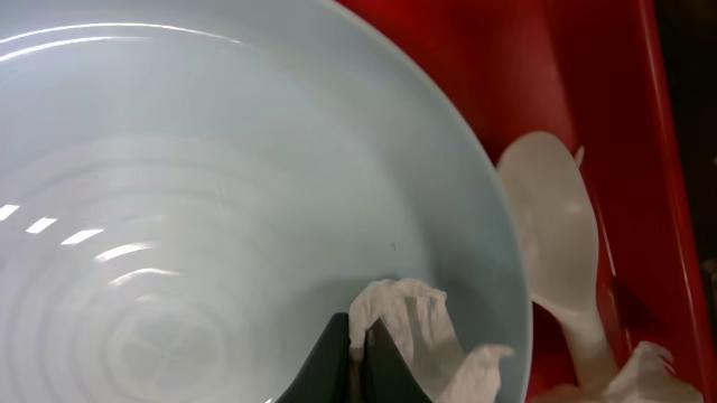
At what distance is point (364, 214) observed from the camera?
0.093 meters

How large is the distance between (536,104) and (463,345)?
0.069 meters

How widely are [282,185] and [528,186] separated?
64 millimetres

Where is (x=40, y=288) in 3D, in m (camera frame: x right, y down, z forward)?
(-0.073, 0.020, 0.083)

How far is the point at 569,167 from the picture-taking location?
10.0 cm

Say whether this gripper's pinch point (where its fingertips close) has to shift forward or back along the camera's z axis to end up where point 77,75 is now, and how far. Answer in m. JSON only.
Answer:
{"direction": "back", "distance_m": 0.018}

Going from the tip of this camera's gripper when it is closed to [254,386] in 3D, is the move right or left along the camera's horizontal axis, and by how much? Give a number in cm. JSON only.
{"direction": "left", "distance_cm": 2.7}

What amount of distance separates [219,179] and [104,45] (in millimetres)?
37

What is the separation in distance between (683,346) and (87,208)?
16.7 cm

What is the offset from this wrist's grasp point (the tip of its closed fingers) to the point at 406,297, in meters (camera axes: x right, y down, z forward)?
(0.013, -0.009, 0.000)

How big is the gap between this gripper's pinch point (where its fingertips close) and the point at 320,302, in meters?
0.012

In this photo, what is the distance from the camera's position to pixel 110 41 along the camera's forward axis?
0.078m

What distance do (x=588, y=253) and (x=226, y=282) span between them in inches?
3.95

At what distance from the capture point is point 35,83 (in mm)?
76

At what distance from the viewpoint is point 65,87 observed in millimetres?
78

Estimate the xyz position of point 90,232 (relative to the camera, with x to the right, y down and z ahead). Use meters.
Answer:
(-0.062, 0.007, 0.083)

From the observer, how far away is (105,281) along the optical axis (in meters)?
0.086

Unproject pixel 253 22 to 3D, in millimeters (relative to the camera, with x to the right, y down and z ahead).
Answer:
(-23, -40, 80)

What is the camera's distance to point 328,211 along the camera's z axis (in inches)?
3.62

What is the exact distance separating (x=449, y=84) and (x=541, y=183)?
3.6 centimetres

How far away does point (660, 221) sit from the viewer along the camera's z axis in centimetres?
9.9

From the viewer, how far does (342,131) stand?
89 mm
